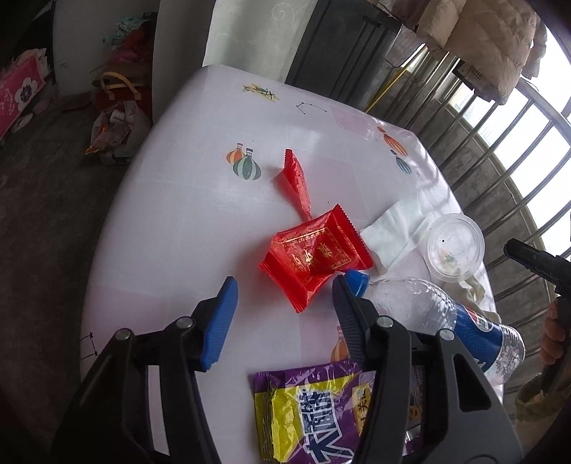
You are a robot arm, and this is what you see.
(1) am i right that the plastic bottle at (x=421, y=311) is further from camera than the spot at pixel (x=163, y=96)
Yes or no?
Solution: no
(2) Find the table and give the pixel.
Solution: (x=171, y=200)
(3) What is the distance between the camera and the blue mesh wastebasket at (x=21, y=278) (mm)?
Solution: blue mesh wastebasket not visible
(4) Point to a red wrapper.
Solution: (x=316, y=257)
